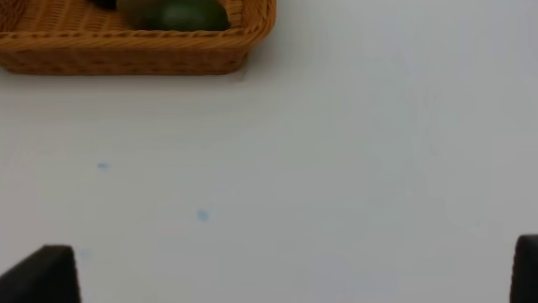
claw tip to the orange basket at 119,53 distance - 42.9 cm
